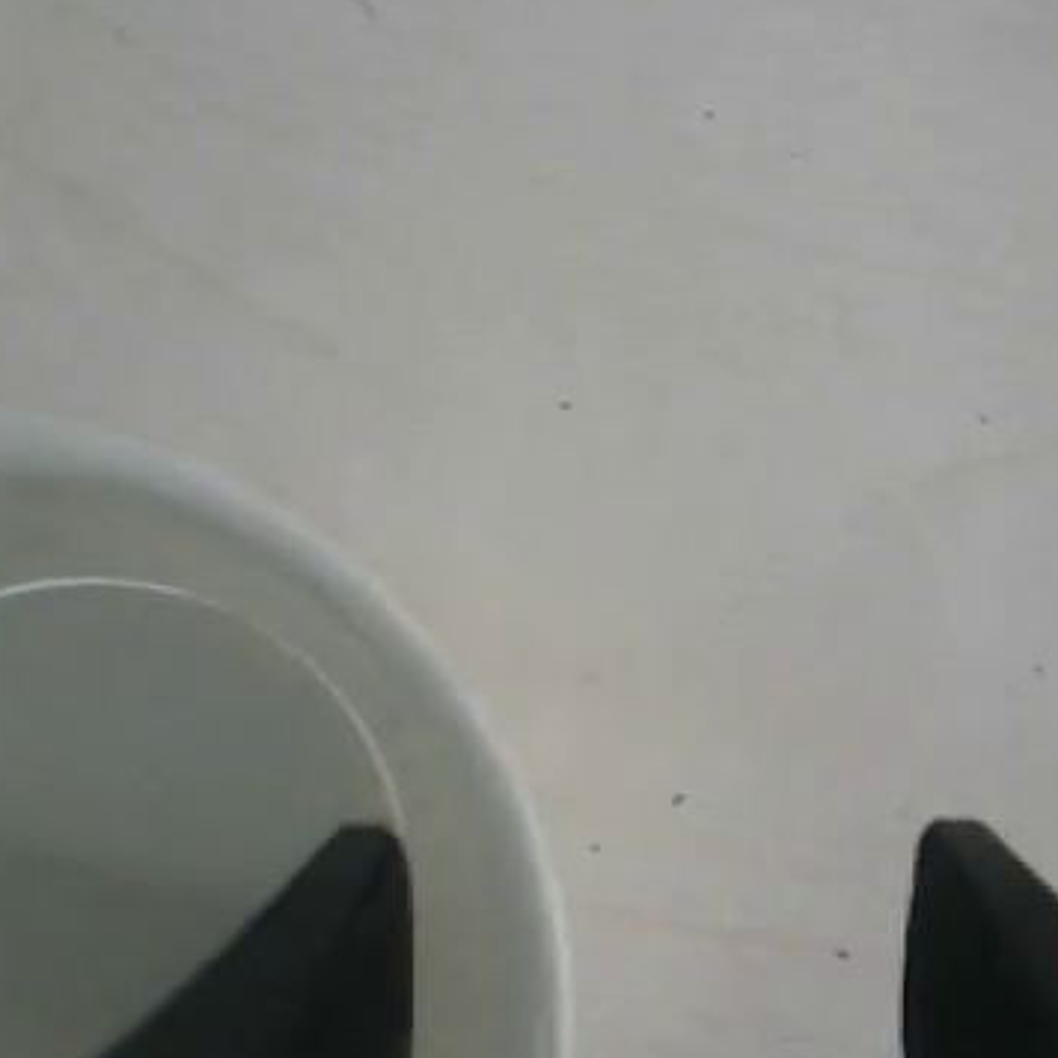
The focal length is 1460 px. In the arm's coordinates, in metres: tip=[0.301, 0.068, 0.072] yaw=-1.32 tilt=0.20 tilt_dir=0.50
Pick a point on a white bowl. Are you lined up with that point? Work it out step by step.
White bowl: at (54, 696)
Where the gripper would land: (683, 681)
Offset right in the picture ≈ -0.083 m
Offset up in the picture ≈ -0.002 m
Picture right, in the arm's axes = (cos(yaw), sin(yaw)) = (cos(-1.32), sin(-1.32)) = (0.248, -0.969)
Picture up, in the arm's axes = (-sin(yaw), cos(yaw)) = (0.969, 0.248)
Move = offset right × picture right + offset up × picture up = -0.083 × (0.248, -0.969) + (-0.002) × (0.969, 0.248) = (-0.023, 0.080) m
New position = tip + move = (0.301, 0.068) + (-0.023, 0.080) = (0.278, 0.148) m
Distance to move = √((-0.023)² + 0.080²) = 0.083 m
Lined up (within 0.02 m)? 0.083 ≥ 0.02, so no
